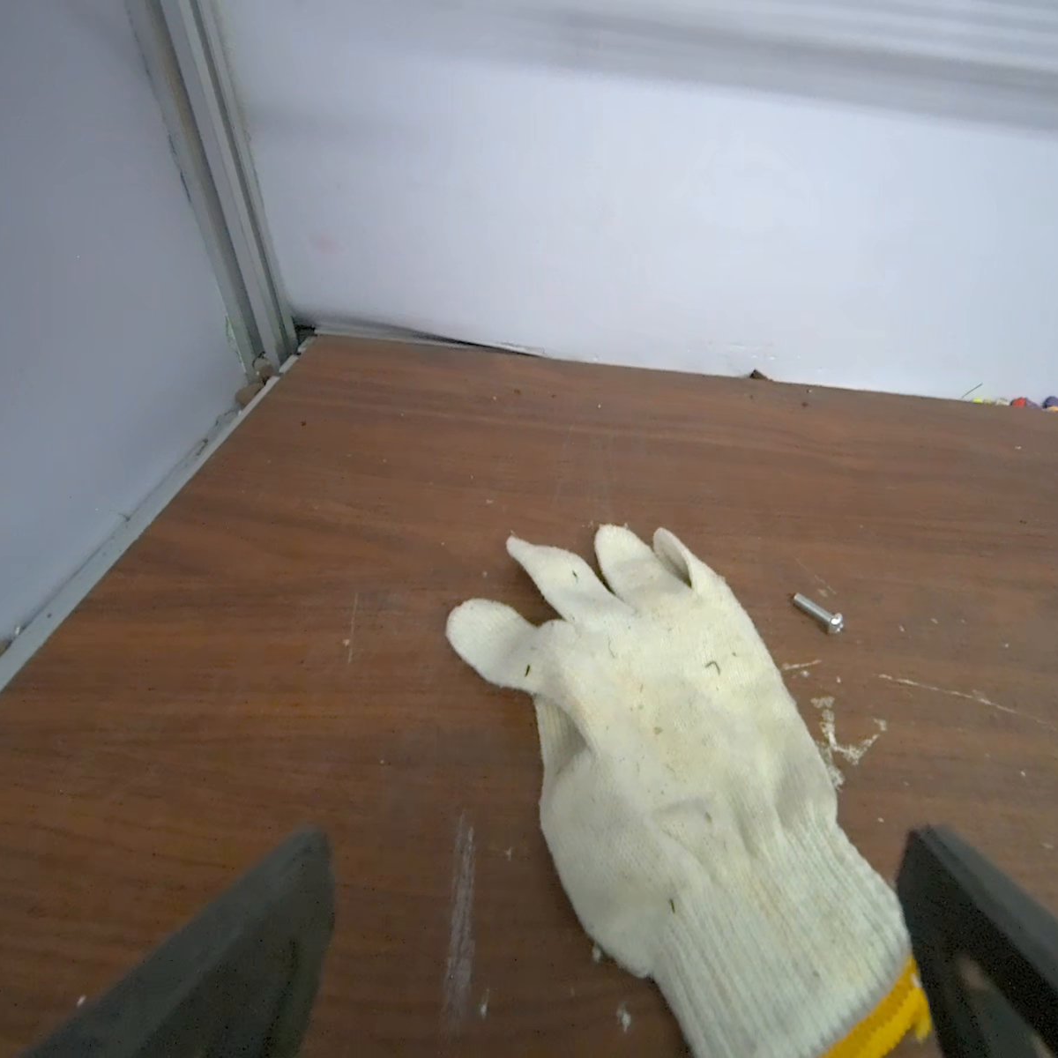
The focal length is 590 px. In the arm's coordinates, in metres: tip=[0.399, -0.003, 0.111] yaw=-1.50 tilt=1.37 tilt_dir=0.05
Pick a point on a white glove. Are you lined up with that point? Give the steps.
White glove: pixel (718, 879)
Spot straight below the gripper: (581, 1041)
Error right in the picture ≈ 0.041 m
Error up in the picture ≈ 0.035 m
Picture right, in the arm's axes = (cos(yaw), sin(yaw)) = (cos(-1.50), sin(-1.50)) = (0.071, -0.997)
Picture up, in the arm's axes = (-sin(yaw), cos(yaw)) = (0.997, 0.071)
Move = error right × picture right + error up × picture up = 0.041 × (0.071, -0.997) + 0.035 × (0.997, 0.071) = (0.038, -0.038) m
Goal = tip + move = (0.399, -0.003) + (0.038, -0.038) = (0.437, -0.041) m
Distance to move = √(0.038² + (-0.038)²) = 0.054 m
Lined up (within 0.02 m)? 0.054 ≥ 0.02, so no
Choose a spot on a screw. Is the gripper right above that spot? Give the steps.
Screw: pixel (806, 604)
Spot straight below the gripper: (581, 1041)
Error right in the picture ≈ 0.099 m
Error up in the picture ≈ 0.148 m
Picture right, in the arm's axes = (cos(yaw), sin(yaw)) = (cos(-1.50), sin(-1.50)) = (0.071, -0.997)
Picture up, in the arm's axes = (-sin(yaw), cos(yaw)) = (0.997, 0.071)
Move = error right × picture right + error up × picture up = 0.099 × (0.071, -0.997) + 0.148 × (0.997, 0.071) = (0.155, -0.088) m
Goal = tip + move = (0.399, -0.003) + (0.155, -0.088) = (0.554, -0.091) m
Distance to move = √(0.155² + (-0.088)²) = 0.178 m
Lined up (within 0.02 m)? 0.178 ≥ 0.02, so no
